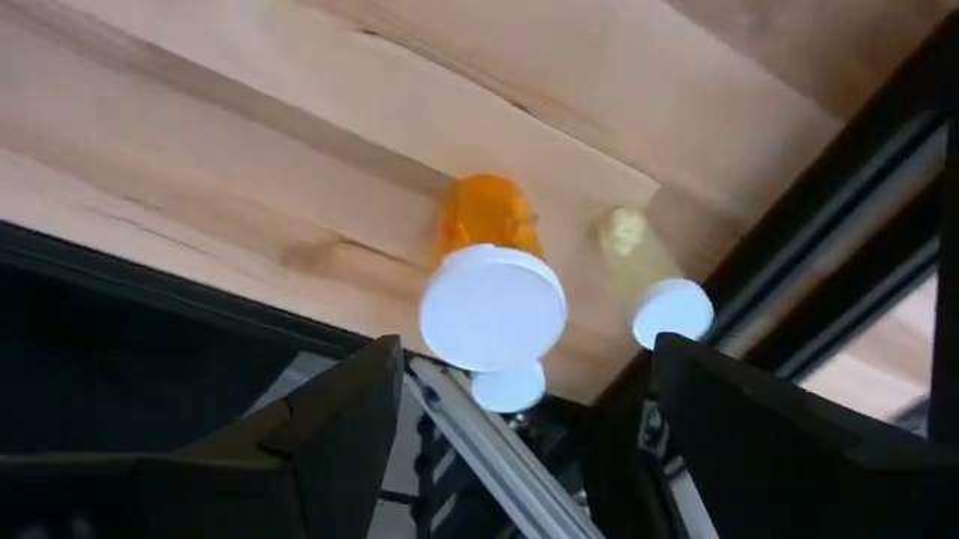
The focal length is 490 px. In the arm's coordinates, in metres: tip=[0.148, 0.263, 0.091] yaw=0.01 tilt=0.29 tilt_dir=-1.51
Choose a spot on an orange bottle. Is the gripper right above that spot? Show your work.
Orange bottle: at (489, 247)
Spot straight below the gripper: (526, 261)
Gap right in the picture ≈ -0.010 m
Gap up in the picture ≈ 0.001 m
Picture right, in the arm's axes = (cos(yaw), sin(yaw)) = (cos(0.01), sin(0.01)) = (1.000, 0.010)
Picture up, in the arm's axes = (-sin(yaw), cos(yaw)) = (-0.010, 1.000)
Move = gap right * picture right + gap up * picture up = -0.010 * (1.000, 0.010) + 0.001 * (-0.010, 1.000) = (-0.010, 0.001) m
Target = tip + move = (0.148, 0.263) + (-0.010, 0.001) = (0.138, 0.264) m
Length of the move = sqrt((-0.010)^2 + 0.001^2) = 0.010 m
Lined up (within 0.02 m)? 0.010 < 0.02, so yes
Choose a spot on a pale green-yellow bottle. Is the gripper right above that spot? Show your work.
Pale green-yellow bottle: at (648, 277)
Spot straight below the gripper: (526, 261)
Gap right in the picture ≈ 0.046 m
Gap up in the picture ≈ -0.024 m
Picture right, in the arm's axes = (cos(yaw), sin(yaw)) = (cos(0.01), sin(0.01)) = (1.000, 0.010)
Picture up, in the arm's axes = (-sin(yaw), cos(yaw)) = (-0.010, 1.000)
Move = gap right * picture right + gap up * picture up = 0.046 * (1.000, 0.010) + (-0.024) * (-0.010, 1.000) = (0.046, -0.024) m
Target = tip + move = (0.148, 0.263) + (0.046, -0.024) = (0.194, 0.239) m
Length of the move = sqrt(0.046^2 + (-0.024)^2) = 0.052 m
Lined up (within 0.02 m)? 0.052 >= 0.02, so no
